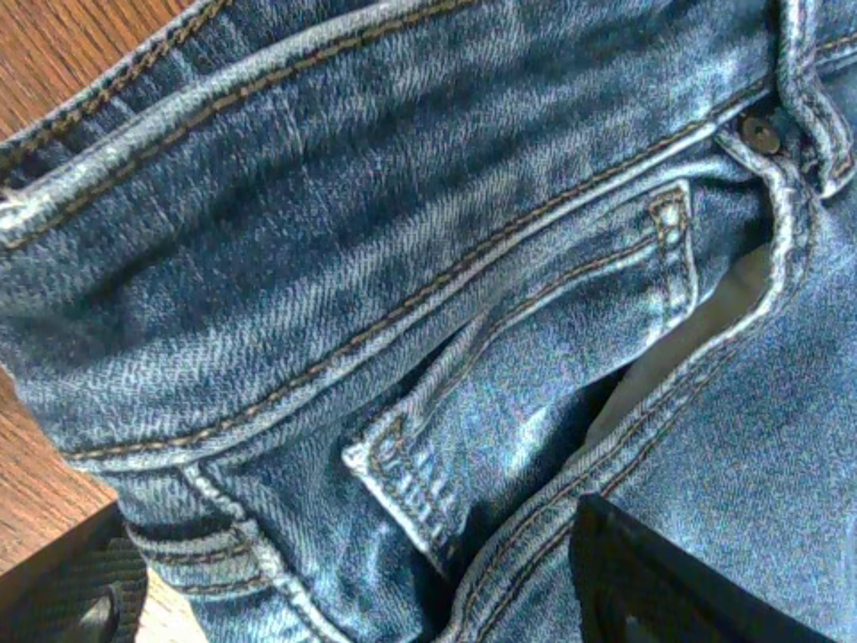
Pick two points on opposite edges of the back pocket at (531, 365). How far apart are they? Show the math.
Actual size ≈ 8.0 cm
Edge pixels: (398, 524), (685, 184)
Size in the image = √((685 − 398)² + (524 − 184)²) = 445 px
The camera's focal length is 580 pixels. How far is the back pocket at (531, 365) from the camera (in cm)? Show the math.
Distance from the camera = focal length × actual size ÷ size in the image = 580 × 8.0 ÷ 445 = 10.4 cm
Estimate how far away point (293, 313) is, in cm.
6.9
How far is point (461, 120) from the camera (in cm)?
8.0
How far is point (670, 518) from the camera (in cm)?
12.9
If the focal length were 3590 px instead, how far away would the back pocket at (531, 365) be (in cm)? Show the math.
Distance from the camera = focal length × actual size ÷ size in the image = 3590 × 8.0 ÷ 445 = 64.5 cm
